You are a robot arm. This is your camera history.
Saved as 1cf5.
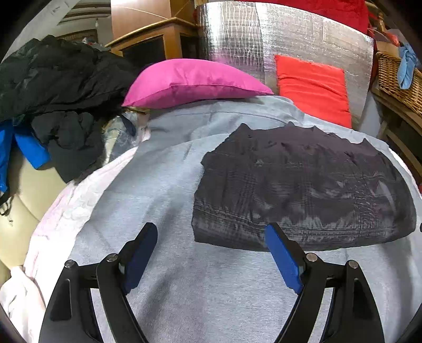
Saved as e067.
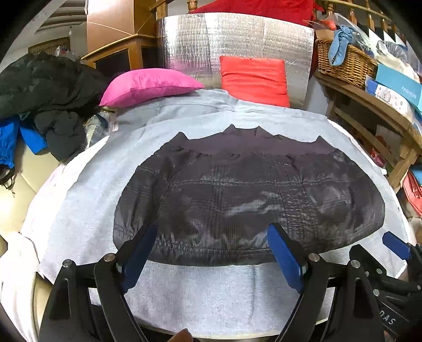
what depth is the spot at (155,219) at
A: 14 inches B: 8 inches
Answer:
B
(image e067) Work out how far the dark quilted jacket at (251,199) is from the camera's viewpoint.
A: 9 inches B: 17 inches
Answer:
A
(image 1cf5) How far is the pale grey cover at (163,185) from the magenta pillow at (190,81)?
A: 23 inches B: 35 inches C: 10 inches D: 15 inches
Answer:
C
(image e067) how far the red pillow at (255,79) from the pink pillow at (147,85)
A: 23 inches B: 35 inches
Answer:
A
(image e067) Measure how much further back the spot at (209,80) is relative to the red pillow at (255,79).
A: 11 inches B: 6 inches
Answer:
B
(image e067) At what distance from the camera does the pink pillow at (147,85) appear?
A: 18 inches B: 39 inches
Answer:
A
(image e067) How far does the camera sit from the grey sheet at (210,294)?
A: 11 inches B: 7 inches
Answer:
B
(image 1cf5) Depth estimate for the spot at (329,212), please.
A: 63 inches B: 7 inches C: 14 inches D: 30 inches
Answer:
B
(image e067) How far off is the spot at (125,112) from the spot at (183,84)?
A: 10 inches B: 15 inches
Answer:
A
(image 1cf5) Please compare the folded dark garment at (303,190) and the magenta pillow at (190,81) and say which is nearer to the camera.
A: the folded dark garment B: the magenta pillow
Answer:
A
